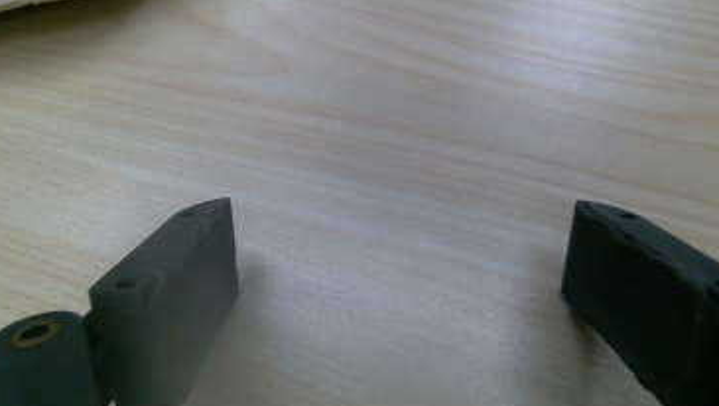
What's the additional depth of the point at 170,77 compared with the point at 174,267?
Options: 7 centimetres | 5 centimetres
7 centimetres
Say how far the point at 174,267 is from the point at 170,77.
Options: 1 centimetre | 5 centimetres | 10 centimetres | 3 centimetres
10 centimetres
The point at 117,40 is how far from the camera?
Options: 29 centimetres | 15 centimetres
15 centimetres
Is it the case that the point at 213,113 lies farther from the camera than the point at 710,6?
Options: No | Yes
No
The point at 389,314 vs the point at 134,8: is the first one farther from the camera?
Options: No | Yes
No
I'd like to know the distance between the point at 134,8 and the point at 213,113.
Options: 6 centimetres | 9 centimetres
6 centimetres
